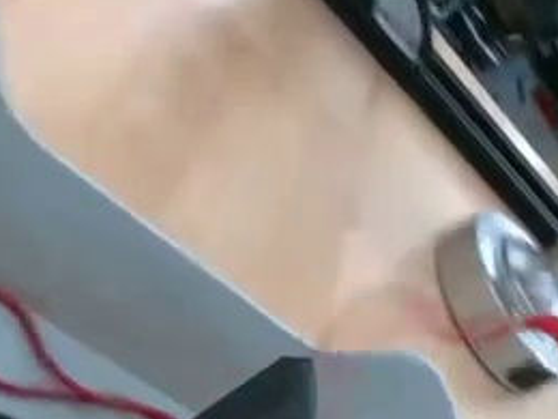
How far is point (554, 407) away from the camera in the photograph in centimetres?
46.8

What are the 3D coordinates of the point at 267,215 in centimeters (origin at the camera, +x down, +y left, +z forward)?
(0.4, 0.4, 33.8)

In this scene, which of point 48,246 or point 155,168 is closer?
point 48,246

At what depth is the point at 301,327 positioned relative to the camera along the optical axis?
1.028 ft

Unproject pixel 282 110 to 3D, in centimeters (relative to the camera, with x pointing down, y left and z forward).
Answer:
(-5.5, -0.3, 39.7)

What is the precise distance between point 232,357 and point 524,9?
0.692ft

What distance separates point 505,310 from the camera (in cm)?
41.4

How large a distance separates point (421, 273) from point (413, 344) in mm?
62

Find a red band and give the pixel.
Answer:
[7,351]

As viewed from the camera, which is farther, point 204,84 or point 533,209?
point 533,209

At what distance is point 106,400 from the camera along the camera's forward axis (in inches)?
8.68

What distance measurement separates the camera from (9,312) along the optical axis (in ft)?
0.70

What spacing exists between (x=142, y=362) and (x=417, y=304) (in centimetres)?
21.4

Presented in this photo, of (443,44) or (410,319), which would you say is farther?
(443,44)

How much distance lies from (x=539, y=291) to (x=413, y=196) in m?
0.11

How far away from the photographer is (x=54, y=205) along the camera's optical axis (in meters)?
0.20

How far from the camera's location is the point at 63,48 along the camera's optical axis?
29.6 centimetres

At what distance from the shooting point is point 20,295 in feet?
0.71
